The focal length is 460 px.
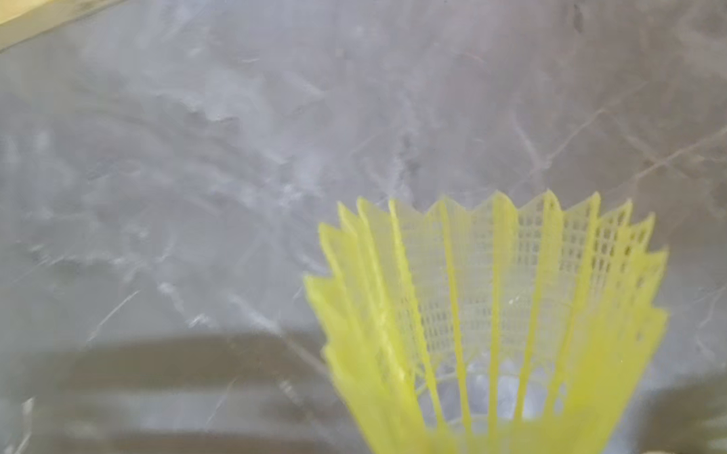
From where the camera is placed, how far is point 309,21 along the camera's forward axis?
0.235 meters

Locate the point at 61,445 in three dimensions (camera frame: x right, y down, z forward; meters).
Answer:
(-0.160, 0.113, 0.307)

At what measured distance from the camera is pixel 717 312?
0.407 ft

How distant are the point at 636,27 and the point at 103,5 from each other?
0.320 meters

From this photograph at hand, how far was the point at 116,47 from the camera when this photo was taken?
319 mm

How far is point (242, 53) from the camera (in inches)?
10.21

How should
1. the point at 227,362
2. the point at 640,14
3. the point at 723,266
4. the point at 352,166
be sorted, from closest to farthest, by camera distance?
the point at 723,266, the point at 640,14, the point at 352,166, the point at 227,362

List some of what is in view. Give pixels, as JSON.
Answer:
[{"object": "shuttlecock", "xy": [490, 346]}]

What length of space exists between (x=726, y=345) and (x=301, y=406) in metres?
0.170

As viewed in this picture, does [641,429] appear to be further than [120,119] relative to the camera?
No

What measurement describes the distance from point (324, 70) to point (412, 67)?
48 mm

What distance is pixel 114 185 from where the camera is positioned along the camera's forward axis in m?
0.306

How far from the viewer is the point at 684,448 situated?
12.7 centimetres

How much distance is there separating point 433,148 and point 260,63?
0.364 ft

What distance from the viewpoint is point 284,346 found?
0.730ft

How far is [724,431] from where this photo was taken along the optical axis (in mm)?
121

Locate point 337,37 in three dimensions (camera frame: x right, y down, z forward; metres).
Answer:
(-0.010, -0.084, 0.225)

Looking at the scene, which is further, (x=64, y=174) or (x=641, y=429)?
(x=64, y=174)
